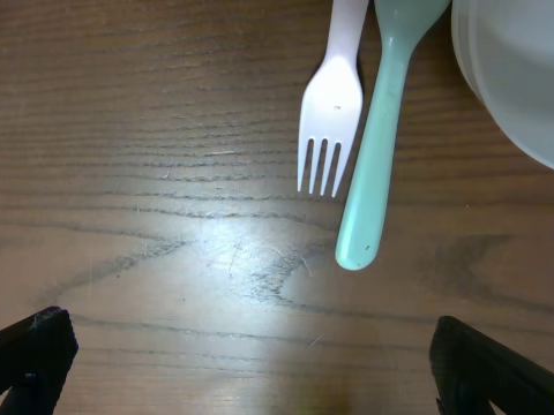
How far forward must the end effector still travel before its fingertips come level with the pale green spoon, in inches? A rough figure will do. 4 inches
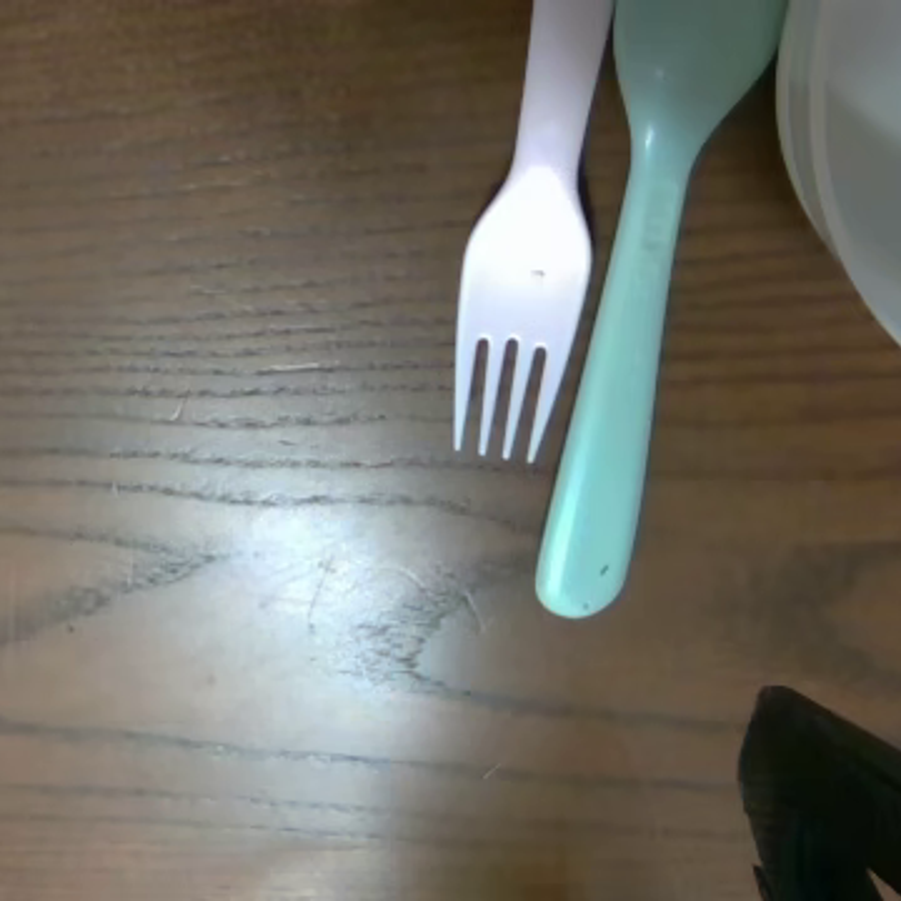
How far forward must the end effector still travel before its fingertips come level with the mint spoon, in inches? A rough figure will do. 4 inches
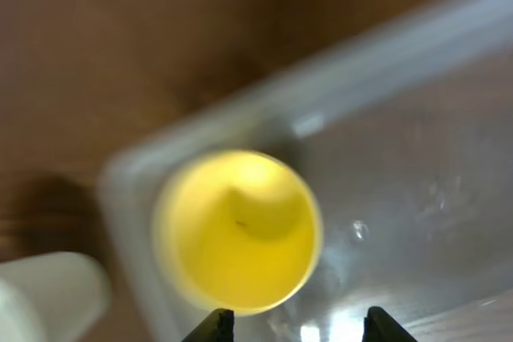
How far forward must the end effector still travel before its fingertips come level with the pale yellow round cup, in inches? A rough figure will do. 5 inches
